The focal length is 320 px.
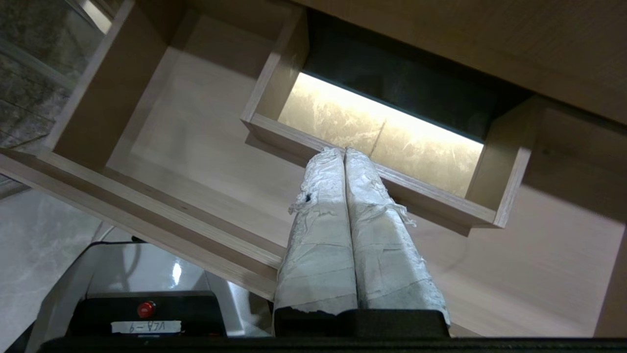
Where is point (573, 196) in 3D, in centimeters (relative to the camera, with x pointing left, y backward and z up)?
(-42.2, -51.2, -3.3)

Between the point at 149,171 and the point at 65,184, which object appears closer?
the point at 65,184

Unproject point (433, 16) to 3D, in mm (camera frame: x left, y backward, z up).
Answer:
(-126, -335, 169)

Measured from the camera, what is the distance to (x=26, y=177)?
14.90 inches

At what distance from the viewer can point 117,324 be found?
54.4 centimetres

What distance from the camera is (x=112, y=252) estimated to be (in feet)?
1.800

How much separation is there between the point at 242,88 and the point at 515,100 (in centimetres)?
43.8

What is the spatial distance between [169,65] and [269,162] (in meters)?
0.250

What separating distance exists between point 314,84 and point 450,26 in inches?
10.23

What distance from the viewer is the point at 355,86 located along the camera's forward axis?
55.1 centimetres

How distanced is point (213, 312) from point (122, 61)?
0.433 metres

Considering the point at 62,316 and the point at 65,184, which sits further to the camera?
the point at 62,316

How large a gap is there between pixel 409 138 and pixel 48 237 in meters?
0.842

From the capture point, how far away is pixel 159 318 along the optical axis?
0.541m

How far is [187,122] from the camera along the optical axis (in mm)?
540

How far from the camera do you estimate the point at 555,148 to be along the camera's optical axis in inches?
20.14

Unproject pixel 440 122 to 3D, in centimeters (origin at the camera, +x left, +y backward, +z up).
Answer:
(-21.2, -53.6, 9.2)

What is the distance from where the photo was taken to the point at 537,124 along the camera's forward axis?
41.4cm

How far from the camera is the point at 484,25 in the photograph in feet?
1.045

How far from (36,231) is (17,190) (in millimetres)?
114

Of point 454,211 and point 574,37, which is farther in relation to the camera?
point 454,211
